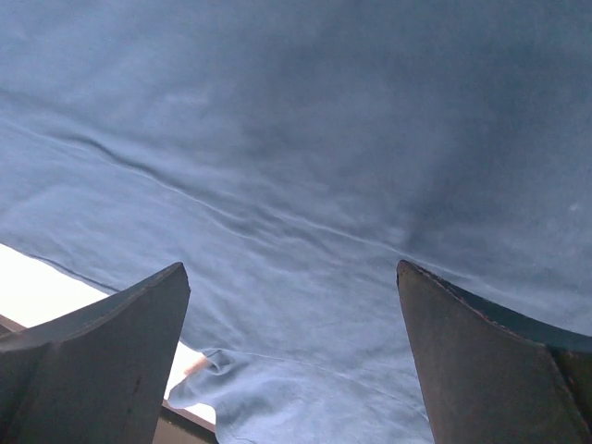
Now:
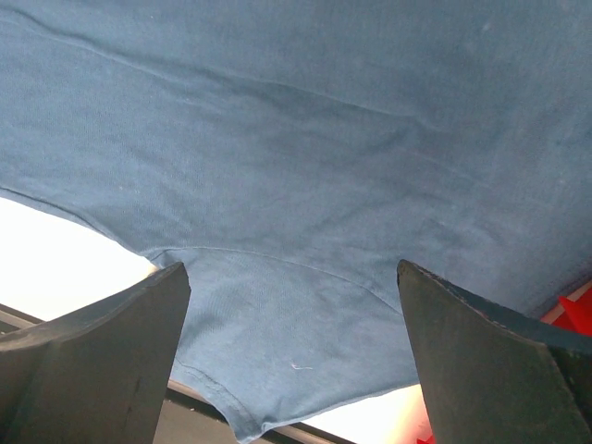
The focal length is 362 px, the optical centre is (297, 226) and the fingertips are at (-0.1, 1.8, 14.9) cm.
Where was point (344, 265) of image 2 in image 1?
[396, 386]
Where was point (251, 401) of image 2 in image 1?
out of view
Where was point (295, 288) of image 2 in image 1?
[345, 396]
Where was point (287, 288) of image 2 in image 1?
[336, 394]
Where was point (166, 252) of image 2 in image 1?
[220, 352]
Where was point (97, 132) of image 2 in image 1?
[156, 243]
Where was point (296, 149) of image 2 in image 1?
[348, 287]
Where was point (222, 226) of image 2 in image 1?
[273, 338]
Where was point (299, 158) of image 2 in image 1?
[351, 295]
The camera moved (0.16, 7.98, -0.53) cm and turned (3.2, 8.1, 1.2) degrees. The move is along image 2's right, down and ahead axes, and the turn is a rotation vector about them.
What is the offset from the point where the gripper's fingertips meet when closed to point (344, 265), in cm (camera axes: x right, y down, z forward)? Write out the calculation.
Same point in image 1: (396, 386)
Lens distortion: small
Without the rotation = (396, 386) rotated by (-3.2, -8.1, -1.2) degrees = (348, 404)
Disparity in y = 404 - 265 = 139 px
Pixels from centre = 404 - 226 = 178 px
Depth = (focal length · move down - pixels from centre · move ahead) / disparity = (362 · 7.98 - 178 · (-0.53)) / 139 = (2888.76 - (-94.34)) / 139 = 2983.1 / 139 = 21.5 cm
Right of the camera = (x - centre x) · depth / focal length = (344 - 297) · 21.5 / 362 = 2.8 cm
Down from the camera = (y - centre y) · depth / focal length = (265 - 226) · 21.5 / 362 = 2.3 cm
From the fingertips = (right, down, depth) - fingertips = (2.8, 2.3, 21.5) - (-0.1, 1.8, 14.9) = (2.9, 0.5, 6.6) cm
Between the fingers? no
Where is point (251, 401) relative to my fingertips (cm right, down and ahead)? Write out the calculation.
Same point in image 1: out of view, so can't triangulate
Depth by eye ≈ 28.9 cm
Right of the camera = (x - centre x) · depth / focal length = (251 - 297) · 28.9 / 362 = -3.7 cm
Down from the camera = (y - centre y) · depth / focal length = (401 - 226) · 28.9 / 362 = 14.0 cm
From the fingertips = (right, down, depth) - fingertips = (-3.7, 14.0, 28.9) - (-0.1, 1.8, 14.9) = (-3.6, 12.2, 14.0) cm
Between the fingers? no
